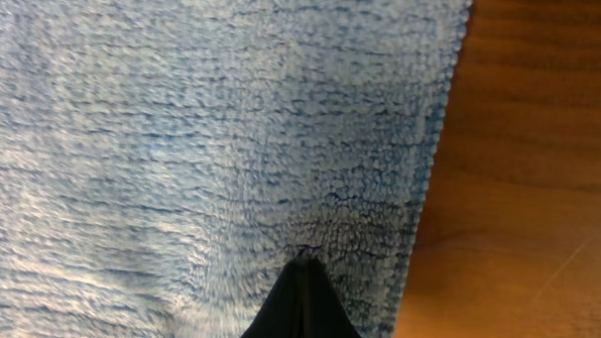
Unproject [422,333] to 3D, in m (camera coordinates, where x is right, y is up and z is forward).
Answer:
(0.037, -0.049, 0.098)

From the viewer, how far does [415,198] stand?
0.287 feet

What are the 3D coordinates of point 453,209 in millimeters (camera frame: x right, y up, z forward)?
(41, -11, 87)

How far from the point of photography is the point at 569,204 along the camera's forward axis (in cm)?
8.2

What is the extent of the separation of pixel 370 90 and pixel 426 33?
18 mm

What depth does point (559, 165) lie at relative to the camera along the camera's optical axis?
80 millimetres

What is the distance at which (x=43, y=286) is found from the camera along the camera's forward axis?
0.10m

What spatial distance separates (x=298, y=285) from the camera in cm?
8.3

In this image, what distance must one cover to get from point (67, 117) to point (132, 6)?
3.7 cm

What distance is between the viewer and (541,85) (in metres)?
0.08

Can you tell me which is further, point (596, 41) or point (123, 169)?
point (123, 169)

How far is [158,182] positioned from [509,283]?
0.10 metres

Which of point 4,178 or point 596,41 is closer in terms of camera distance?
point 596,41

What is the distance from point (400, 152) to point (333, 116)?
20 mm

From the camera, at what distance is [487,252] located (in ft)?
0.29

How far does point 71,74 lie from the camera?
0.294ft

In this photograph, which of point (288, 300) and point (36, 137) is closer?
point (288, 300)

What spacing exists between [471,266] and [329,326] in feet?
0.16

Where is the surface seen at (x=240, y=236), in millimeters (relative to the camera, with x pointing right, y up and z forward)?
(-17, -20, 95)

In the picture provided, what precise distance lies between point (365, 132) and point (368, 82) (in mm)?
13

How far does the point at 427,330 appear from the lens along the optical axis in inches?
3.84
